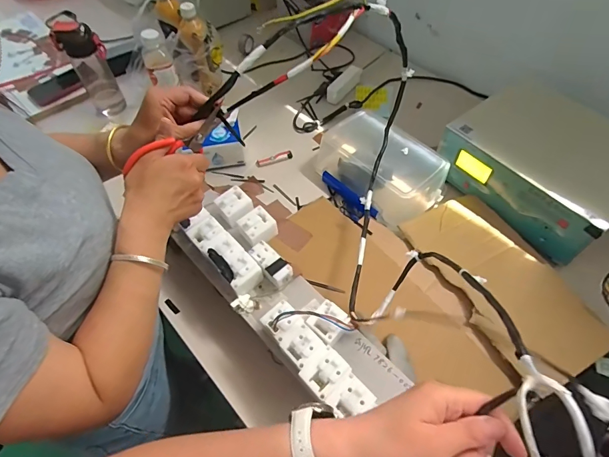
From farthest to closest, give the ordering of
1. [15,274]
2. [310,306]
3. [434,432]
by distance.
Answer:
[310,306]
[15,274]
[434,432]

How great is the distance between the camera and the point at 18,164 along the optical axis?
40.5 cm

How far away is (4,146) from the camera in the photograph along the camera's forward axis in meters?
0.400

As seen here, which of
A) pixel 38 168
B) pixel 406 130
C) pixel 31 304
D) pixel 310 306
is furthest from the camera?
pixel 406 130

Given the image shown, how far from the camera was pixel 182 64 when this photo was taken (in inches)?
35.78

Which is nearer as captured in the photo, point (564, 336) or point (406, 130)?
point (564, 336)

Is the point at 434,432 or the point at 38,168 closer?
the point at 434,432

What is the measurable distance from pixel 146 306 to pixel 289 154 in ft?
1.719

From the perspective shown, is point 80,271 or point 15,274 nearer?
point 15,274

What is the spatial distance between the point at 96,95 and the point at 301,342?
830mm

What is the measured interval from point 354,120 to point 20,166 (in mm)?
599

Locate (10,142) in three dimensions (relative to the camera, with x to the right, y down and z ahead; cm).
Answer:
(-32.2, -9.5, 41.4)

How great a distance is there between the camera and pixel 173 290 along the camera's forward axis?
2.231ft

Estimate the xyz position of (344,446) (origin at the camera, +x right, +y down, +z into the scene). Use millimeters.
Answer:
(29, 162, 280)

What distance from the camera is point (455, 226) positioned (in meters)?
0.709

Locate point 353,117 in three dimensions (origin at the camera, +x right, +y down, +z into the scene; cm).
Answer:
(10.5, -23.7, 80.7)

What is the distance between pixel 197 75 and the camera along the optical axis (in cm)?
92.6

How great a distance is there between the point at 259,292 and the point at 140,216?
0.232 m

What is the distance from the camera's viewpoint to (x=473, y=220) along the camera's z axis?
2.343 ft

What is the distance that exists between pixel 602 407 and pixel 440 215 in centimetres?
51.1

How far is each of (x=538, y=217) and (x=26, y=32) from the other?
4.605ft

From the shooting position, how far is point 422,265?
0.679 metres

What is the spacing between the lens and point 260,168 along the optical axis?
2.777 feet
